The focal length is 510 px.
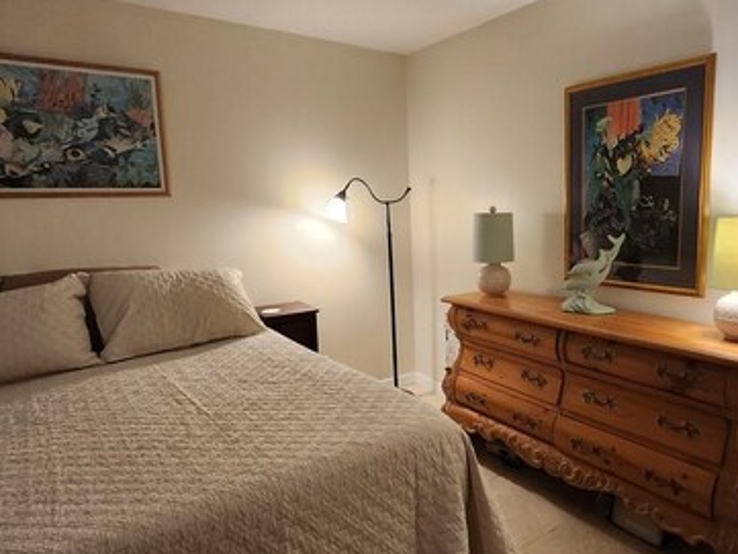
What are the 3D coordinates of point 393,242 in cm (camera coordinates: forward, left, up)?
(346, -20, 23)

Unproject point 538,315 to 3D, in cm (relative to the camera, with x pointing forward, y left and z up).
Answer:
(200, -71, -16)

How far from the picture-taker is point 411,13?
8.66 feet

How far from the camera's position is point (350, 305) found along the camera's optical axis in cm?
337

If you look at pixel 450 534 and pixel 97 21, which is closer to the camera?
pixel 450 534

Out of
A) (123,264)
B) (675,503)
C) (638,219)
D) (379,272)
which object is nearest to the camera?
(675,503)

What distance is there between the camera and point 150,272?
242cm

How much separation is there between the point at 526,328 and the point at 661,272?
0.59 metres

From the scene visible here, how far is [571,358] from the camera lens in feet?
6.17

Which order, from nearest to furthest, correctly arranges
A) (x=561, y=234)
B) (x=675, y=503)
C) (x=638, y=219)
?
(x=675, y=503) < (x=638, y=219) < (x=561, y=234)

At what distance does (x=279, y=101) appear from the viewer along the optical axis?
3048 mm

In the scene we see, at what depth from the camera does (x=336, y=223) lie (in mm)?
3272

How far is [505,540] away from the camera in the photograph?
134cm

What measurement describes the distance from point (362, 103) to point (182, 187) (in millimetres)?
1168

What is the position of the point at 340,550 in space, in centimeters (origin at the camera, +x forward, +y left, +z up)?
(117, 5, -63)

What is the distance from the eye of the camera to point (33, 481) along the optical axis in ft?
4.09

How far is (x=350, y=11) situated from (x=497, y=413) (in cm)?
210

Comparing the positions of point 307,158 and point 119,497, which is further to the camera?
point 307,158

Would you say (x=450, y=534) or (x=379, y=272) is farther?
(x=379, y=272)

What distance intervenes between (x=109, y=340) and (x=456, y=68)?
2210mm

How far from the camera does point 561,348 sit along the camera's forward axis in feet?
6.28

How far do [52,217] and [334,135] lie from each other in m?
1.47

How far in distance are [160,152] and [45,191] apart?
51 centimetres
